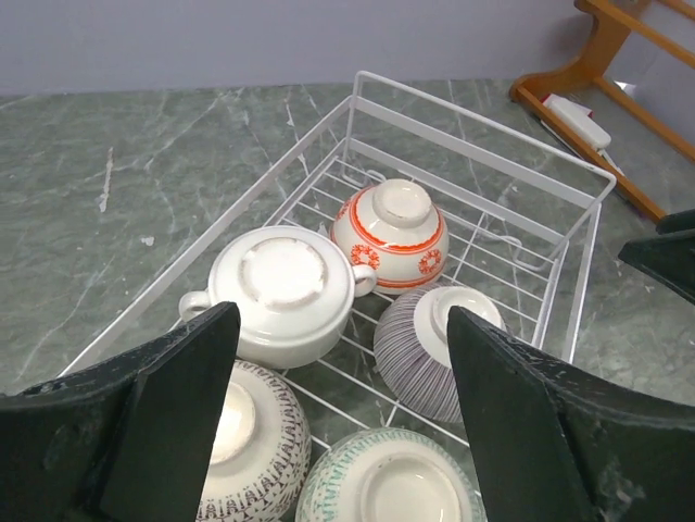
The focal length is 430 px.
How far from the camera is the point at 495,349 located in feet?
0.350

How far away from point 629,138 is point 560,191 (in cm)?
37.2

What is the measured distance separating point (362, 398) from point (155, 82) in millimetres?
503

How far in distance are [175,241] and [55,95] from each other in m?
0.307

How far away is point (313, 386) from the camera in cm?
35.9

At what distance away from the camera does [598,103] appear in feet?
2.269

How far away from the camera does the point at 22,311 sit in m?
0.367

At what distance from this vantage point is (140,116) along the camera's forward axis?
54.2 centimetres

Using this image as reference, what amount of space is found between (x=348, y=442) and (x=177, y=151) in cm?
40.5

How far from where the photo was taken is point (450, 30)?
2.058 ft

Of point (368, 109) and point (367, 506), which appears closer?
point (367, 506)

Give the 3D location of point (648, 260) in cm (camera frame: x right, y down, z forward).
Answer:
(18.1, -0.2, 25.2)

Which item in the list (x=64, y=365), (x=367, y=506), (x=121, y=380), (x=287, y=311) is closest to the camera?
(x=121, y=380)

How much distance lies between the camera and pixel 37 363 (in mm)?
342

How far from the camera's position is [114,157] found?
0.493m

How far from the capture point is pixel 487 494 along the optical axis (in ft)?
0.362

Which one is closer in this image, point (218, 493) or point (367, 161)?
point (218, 493)

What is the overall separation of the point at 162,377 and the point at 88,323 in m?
0.333

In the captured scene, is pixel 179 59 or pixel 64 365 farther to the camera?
pixel 179 59

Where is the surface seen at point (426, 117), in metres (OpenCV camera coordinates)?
(0.116, -0.212, 0.617)

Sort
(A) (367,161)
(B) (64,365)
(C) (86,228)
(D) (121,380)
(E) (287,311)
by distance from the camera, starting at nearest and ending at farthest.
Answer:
1. (D) (121,380)
2. (E) (287,311)
3. (B) (64,365)
4. (C) (86,228)
5. (A) (367,161)

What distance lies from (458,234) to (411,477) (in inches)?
12.20

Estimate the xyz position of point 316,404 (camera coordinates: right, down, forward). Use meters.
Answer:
(-0.025, 0.116, 0.350)
